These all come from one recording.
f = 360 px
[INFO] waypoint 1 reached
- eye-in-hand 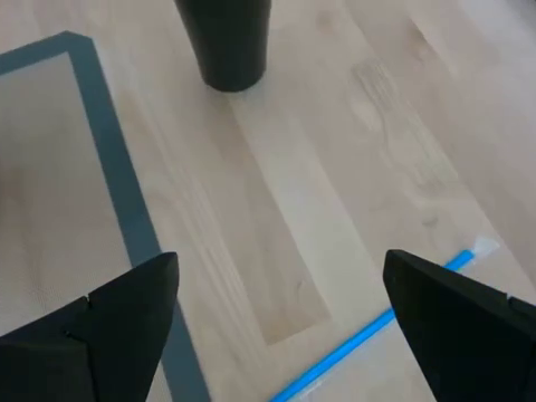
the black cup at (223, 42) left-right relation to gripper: left
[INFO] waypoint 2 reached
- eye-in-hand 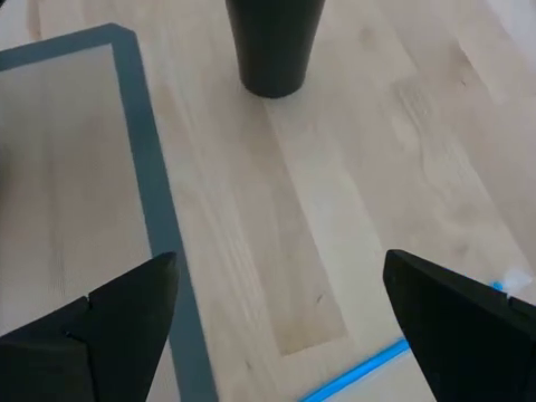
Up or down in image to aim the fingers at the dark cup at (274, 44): up
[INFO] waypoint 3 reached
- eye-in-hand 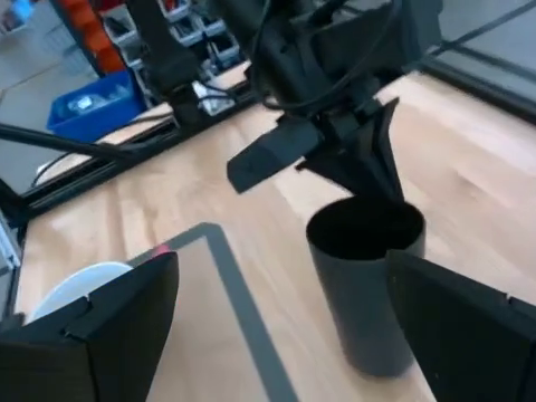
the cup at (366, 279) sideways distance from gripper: right: 7 cm
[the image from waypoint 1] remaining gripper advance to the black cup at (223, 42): 19 cm
